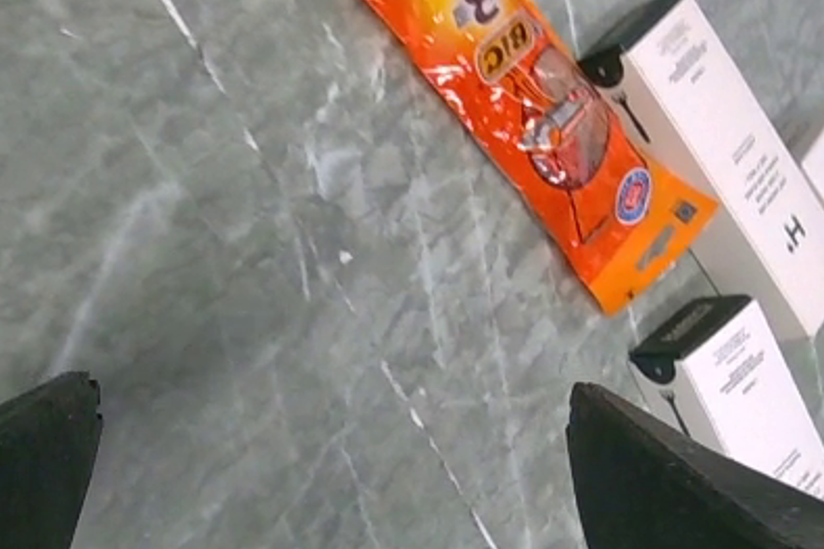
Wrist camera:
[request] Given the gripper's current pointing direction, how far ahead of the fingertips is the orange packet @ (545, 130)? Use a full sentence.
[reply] The approach-axis offset between the TCP and the orange packet @ (545, 130) is 7.4 inches.
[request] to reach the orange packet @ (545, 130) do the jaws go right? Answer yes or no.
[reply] Yes
